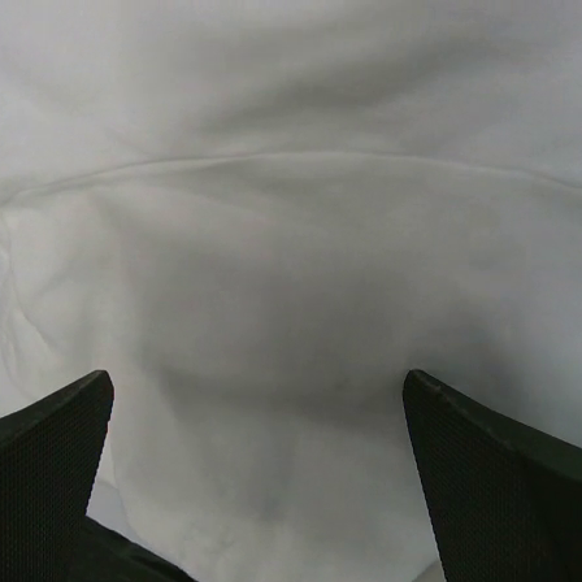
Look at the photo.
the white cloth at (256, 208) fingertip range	5.1 centimetres.
